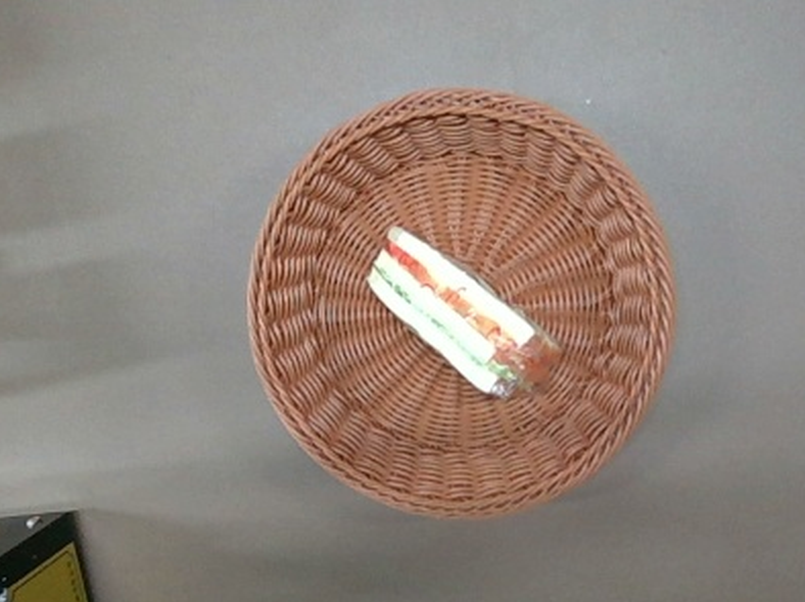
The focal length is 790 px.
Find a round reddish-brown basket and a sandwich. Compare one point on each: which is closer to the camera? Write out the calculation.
Round reddish-brown basket: pixel (329, 413), depth: about 59.2 cm
Sandwich: pixel (456, 315), depth: about 50.1 cm
Compare the depths: 50.1 < 59.2
Closer: sandwich
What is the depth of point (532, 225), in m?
0.571
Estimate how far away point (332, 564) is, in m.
0.641
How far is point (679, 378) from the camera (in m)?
0.598
